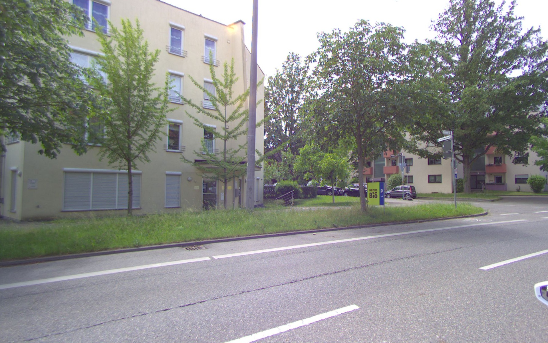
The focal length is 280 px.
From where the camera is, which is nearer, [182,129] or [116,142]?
[116,142]

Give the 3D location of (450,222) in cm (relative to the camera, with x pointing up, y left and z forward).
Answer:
(-182, -671, 1079)

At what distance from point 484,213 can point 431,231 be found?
7938 mm

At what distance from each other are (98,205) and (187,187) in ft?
15.6

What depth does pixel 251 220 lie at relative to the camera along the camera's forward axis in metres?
9.51

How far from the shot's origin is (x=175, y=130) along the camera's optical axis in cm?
1921

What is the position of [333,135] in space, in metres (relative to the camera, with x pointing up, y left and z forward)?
(1.54, -2.41, 11.86)

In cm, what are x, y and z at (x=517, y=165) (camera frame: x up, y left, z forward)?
(111, -3428, 4000)

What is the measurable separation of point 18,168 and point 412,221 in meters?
17.7

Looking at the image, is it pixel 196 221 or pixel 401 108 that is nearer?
pixel 196 221

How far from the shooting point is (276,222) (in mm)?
9458

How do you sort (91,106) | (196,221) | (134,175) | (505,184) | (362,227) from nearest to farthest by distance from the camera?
1. (91,106)
2. (196,221)
3. (362,227)
4. (134,175)
5. (505,184)

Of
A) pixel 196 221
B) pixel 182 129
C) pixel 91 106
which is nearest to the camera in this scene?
pixel 91 106

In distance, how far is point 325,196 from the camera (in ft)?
85.4

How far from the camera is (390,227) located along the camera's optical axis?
9808mm

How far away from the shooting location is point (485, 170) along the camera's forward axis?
4295cm

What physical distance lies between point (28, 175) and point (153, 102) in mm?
6540

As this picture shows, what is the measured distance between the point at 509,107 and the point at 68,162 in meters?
39.8

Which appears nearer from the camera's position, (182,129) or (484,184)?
(182,129)

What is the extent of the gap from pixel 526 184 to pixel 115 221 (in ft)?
164

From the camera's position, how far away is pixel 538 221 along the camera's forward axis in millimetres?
11259

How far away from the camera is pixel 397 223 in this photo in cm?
1087

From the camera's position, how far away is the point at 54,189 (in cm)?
1371
